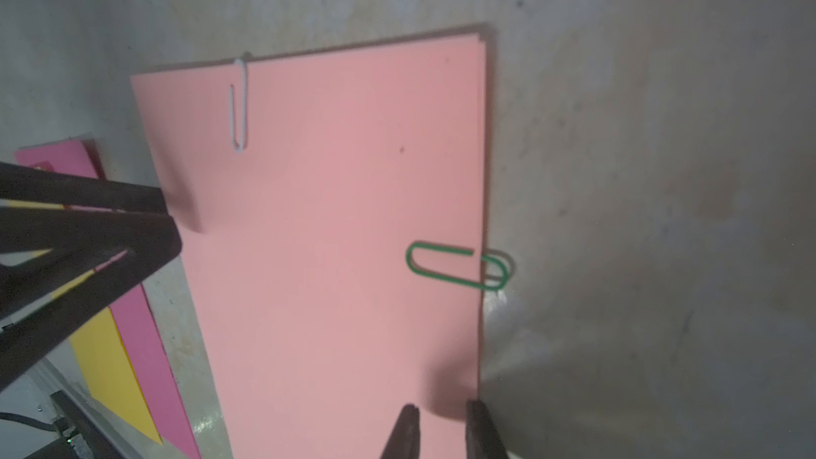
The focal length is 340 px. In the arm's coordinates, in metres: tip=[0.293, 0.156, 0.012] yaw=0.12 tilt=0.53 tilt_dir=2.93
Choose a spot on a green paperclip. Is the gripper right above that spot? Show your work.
Green paperclip: pixel (419, 244)
Spot straight below the gripper: (447, 411)
Gap right in the image: about -0.007 m
Gap up in the image: about 0.046 m
Image right, in the arm's axes = (cos(yaw), sin(yaw)) = (cos(0.12), sin(0.12)) = (0.993, 0.120)
Image up, in the arm's axes = (-sin(yaw), cos(yaw)) = (-0.120, 0.993)
Move = gap right * image right + gap up * image up = -0.007 * (0.993, 0.120) + 0.046 * (-0.120, 0.993) = (-0.012, 0.045) m
New position = tip + move = (0.293, 0.156) + (-0.012, 0.045) = (0.281, 0.201) m
Length of the move = sqrt((-0.012)^2 + 0.045^2) = 0.047 m
Lined up (within 0.02 m)? 0.047 >= 0.02, so no
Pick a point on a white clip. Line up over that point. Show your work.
White clip: pixel (238, 62)
Spot straight below the gripper: (447, 411)
Gap right in the image: about -0.069 m
Gap up in the image: about 0.088 m
Image right, in the arm's axes = (cos(yaw), sin(yaw)) = (cos(0.12), sin(0.12)) = (0.993, 0.120)
Image up, in the arm's axes = (-sin(yaw), cos(yaw)) = (-0.120, 0.993)
Move = gap right * image right + gap up * image up = -0.069 * (0.993, 0.120) + 0.088 * (-0.120, 0.993) = (-0.079, 0.079) m
New position = tip + move = (0.293, 0.156) + (-0.079, 0.079) = (0.214, 0.235) m
Length of the move = sqrt((-0.079)^2 + 0.079^2) = 0.112 m
Lined up already (within 0.02 m)? 0.112 >= 0.02, so no
